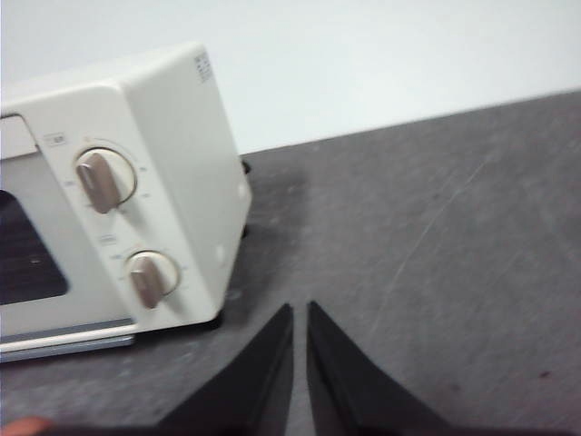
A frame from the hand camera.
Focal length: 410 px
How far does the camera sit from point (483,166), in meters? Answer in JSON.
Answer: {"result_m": 0.486}
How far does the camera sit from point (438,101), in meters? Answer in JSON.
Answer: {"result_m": 0.676}
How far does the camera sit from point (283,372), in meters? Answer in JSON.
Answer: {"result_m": 0.094}
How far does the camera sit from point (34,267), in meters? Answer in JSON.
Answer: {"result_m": 0.292}
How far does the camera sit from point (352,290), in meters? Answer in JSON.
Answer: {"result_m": 0.343}
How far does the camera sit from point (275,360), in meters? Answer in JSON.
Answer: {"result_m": 0.086}
